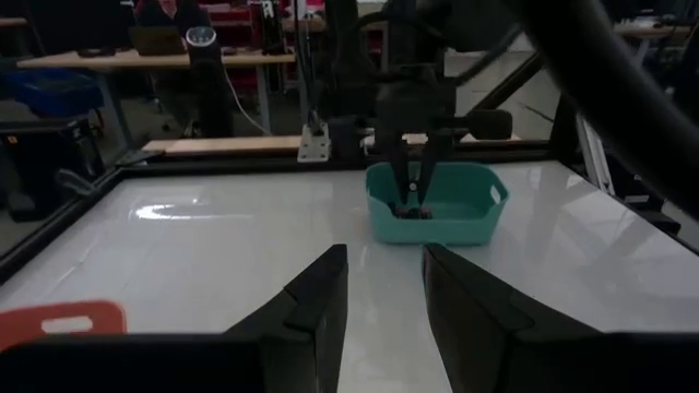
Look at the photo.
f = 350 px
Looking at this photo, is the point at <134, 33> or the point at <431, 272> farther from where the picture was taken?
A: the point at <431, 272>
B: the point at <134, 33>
B
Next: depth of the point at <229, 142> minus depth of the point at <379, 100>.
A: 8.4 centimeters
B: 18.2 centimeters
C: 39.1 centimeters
C
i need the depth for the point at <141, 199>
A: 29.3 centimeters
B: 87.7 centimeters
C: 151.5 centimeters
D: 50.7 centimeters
D
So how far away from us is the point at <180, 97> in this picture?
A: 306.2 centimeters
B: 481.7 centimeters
A
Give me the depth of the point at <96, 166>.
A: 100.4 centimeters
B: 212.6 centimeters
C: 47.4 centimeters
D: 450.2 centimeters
B
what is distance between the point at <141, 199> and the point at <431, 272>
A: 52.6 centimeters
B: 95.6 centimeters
A
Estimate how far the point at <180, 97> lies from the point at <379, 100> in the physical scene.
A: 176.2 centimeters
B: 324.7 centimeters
B
